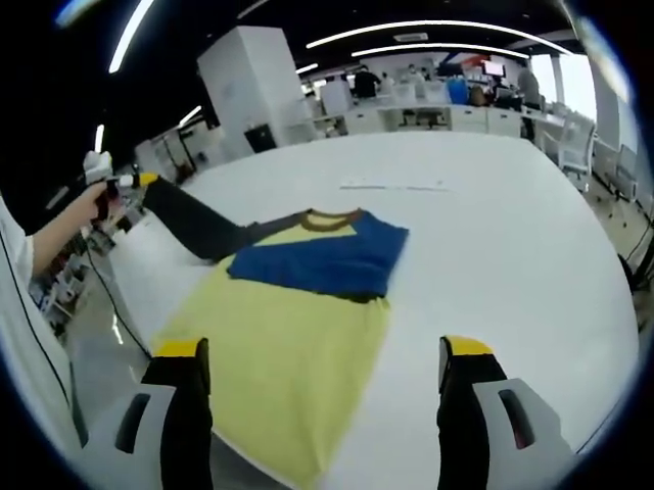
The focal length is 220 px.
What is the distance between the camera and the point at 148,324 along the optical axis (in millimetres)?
345

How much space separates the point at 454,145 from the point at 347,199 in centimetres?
50.7

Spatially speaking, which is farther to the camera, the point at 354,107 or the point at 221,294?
the point at 354,107

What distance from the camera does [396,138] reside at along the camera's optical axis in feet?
2.68

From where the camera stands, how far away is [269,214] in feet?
1.81

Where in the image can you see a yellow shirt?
(291, 327)

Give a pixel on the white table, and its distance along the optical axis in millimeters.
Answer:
(510,255), 241 millimeters

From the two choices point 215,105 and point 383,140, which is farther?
point 215,105

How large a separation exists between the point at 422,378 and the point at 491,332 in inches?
3.85

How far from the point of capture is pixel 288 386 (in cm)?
20.7

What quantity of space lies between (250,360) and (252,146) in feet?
7.49

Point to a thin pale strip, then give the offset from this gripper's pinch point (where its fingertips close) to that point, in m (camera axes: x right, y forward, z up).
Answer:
(393, 186), offset (0.156, 0.358, 0.198)

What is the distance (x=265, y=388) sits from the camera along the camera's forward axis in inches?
8.24

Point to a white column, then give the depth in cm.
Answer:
(250,82), 217.9 cm

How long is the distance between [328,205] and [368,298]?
0.28 metres

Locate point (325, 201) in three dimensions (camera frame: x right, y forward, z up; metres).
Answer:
(0.004, 0.518, 0.107)

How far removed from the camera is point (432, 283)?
0.26 meters

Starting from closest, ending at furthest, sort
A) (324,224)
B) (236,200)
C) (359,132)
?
(324,224)
(236,200)
(359,132)

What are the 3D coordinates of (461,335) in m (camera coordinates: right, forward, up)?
(0.155, 0.193, -0.101)

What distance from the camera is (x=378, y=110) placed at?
1.96 m

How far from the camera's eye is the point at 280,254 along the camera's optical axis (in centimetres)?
39.8

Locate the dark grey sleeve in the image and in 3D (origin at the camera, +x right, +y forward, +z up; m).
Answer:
(189,219), at (-0.305, 0.426, 0.059)
